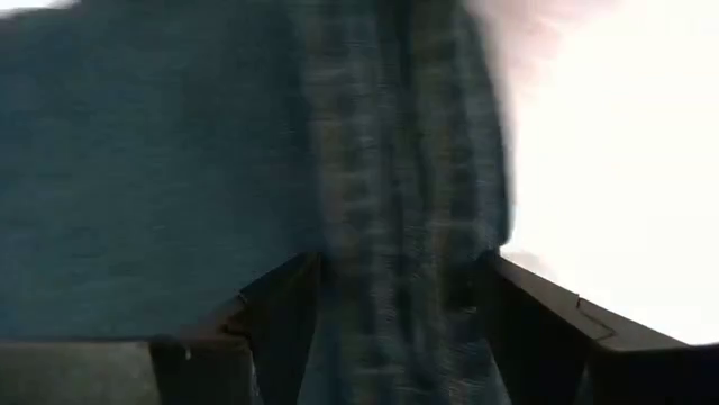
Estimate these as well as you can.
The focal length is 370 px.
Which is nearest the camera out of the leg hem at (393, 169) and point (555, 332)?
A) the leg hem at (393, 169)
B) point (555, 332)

B) point (555, 332)

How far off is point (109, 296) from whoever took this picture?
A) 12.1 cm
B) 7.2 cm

A) 12.1 cm

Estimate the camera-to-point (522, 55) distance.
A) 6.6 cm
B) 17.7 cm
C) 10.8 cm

C) 10.8 cm

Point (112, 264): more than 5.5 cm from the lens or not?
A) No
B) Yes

B) Yes

